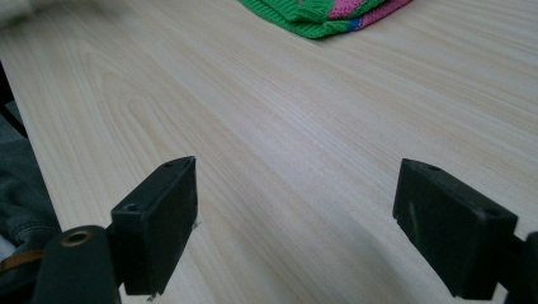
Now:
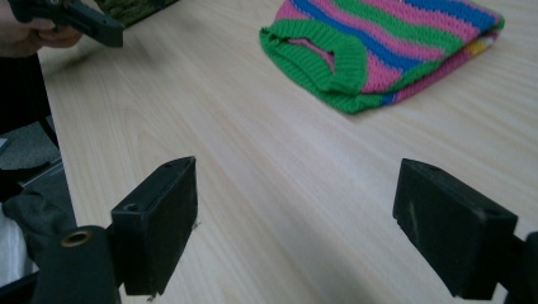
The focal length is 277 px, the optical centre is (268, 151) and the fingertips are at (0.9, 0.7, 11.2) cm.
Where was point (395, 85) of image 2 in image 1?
[361, 7]
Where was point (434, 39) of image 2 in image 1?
out of view
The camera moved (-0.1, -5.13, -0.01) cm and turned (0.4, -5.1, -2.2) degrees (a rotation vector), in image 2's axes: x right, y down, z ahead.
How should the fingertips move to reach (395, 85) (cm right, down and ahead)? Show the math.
Match in image 1: (361, 7)
Lens distortion: small
With the camera's turn undone = (361, 7) rotated by (-0.4, 5.1, 2.2) degrees = (395, 9)
Disparity in y = 9 − 85 = -76 px
Pixels from centre = 9 − 151 = -142 px
Depth = (focal length × move down − pixels from centre × move ahead) ÷ disparity = (277 × (-5.13) − (-142) × (-0.01)) ÷ (-76) = (-1421.01 − 1.42) ÷ (-76) = -1422.43 ÷ (-76) = 18.7 cm
Right of the camera = (x − centre x) × depth ÷ focal length = (395 − 268) × 18.7 ÷ 277 = 8.6 cm
Down from the camera = (y − centre y) × depth ÷ focal length = (85 − 151) × 18.7 ÷ 277 = -4.5 cm
From the fingertips = (right, down, depth) − fingertips = (8.6, -4.5, 18.7) − (0.9, 0.7, 11.2) = (7.7, -5.2, 7.5) cm
Between the fingers? no
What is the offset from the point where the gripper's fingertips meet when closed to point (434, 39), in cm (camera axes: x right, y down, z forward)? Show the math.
Match in image 1: out of view, so can't triangulate
Depth by eye ≈ 19.1 cm
Right of the camera ≈ 11.6 cm
Down from the camera ≈ -7.8 cm
From the fingertips = (right, down, depth) − fingertips = (11.6, -7.8, 19.1) − (0.9, 0.7, 11.2) = (10.7, -8.5, 7.9) cm
Between the fingers? no
